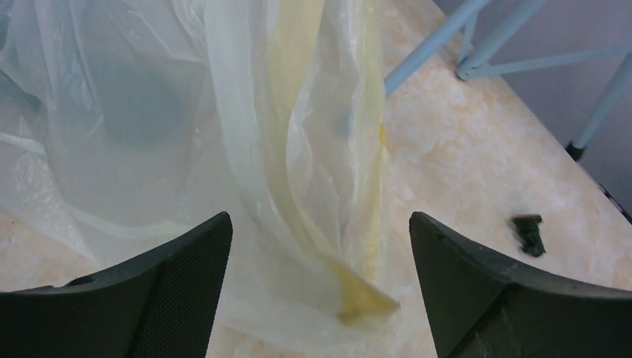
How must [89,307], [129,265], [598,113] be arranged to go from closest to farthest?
[89,307] < [129,265] < [598,113]

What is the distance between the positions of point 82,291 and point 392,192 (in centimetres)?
26.6

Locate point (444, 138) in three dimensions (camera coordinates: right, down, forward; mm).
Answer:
(129, -43, 337)

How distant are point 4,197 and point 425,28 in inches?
16.73

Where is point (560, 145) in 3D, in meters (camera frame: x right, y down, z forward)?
(0.286, -0.040, 0.380)

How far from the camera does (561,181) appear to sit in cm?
36.2

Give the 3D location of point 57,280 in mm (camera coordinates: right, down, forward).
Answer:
(-179, 69, 216)

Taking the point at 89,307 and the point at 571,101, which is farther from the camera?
the point at 571,101

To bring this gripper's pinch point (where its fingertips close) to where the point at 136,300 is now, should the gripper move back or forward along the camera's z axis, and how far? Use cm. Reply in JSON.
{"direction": "back", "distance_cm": 7.6}

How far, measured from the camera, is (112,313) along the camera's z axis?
0.064 meters

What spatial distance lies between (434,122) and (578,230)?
19.8 centimetres

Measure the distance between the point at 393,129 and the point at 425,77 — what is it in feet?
0.273

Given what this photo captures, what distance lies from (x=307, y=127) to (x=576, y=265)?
0.313m

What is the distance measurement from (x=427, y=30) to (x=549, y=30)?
13.9cm

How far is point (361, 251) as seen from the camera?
9.90 inches

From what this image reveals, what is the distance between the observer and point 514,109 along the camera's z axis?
37.7 cm

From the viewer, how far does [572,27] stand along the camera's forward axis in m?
0.351

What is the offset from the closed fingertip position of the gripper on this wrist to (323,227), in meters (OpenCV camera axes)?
(0.002, 0.019, 0.112)

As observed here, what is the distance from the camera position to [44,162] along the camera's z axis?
233 millimetres

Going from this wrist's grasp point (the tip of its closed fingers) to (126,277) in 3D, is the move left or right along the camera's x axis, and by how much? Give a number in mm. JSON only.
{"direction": "left", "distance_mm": 45}

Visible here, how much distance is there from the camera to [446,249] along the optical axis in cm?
10.6

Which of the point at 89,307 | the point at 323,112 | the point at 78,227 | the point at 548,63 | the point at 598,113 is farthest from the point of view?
the point at 598,113

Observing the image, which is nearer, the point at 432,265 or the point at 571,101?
the point at 432,265

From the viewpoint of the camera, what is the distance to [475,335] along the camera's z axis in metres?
0.087

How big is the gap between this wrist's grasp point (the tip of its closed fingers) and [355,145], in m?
0.134

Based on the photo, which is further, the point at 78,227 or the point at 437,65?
the point at 437,65

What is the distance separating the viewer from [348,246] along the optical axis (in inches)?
10.00
